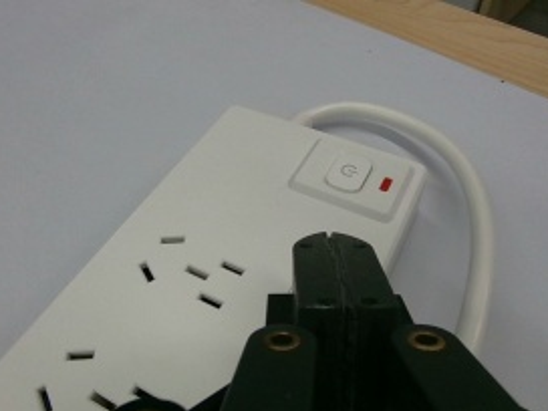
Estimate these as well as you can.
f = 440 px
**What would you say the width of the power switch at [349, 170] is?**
Around 1.3 cm, I'd say.

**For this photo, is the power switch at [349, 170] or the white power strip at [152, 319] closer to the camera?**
I'd say the white power strip.

